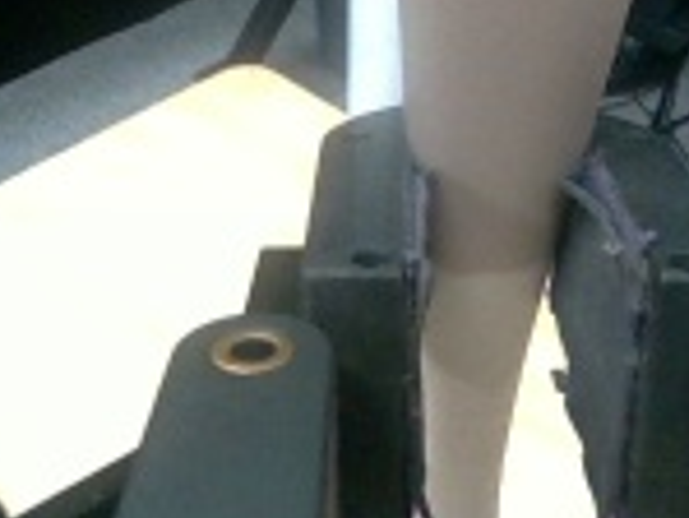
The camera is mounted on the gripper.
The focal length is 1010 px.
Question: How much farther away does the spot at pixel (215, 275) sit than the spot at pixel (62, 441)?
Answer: 0.076 m

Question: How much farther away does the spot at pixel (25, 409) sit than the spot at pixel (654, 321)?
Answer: 0.398 m

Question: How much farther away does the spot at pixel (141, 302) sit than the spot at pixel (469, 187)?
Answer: 0.433 m

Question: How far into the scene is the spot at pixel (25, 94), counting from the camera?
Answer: 1.703 m

